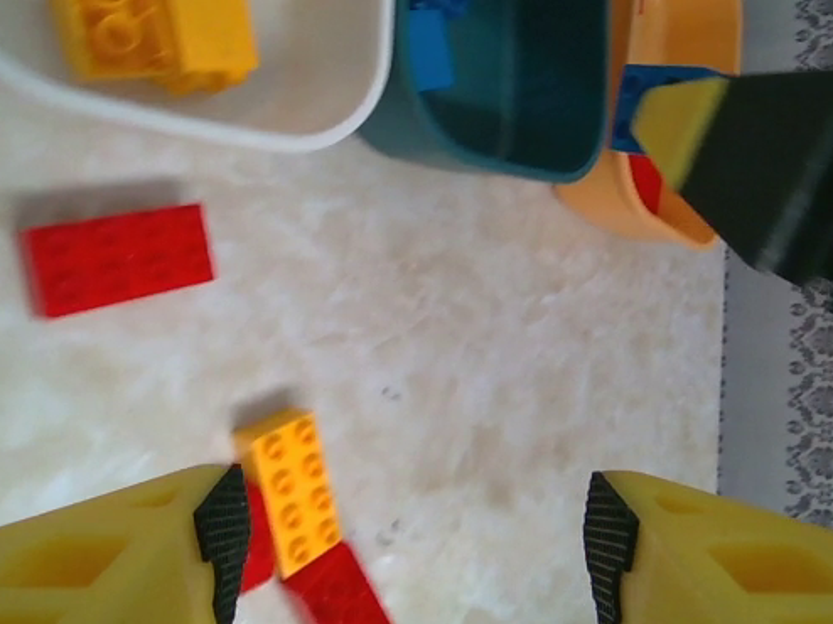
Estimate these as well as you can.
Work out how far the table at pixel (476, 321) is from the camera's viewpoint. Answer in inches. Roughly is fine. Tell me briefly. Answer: The camera is separated from the table by 16 inches.
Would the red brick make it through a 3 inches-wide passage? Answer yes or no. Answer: yes
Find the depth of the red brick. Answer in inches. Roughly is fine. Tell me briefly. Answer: The scene depth at the red brick is 9 inches.
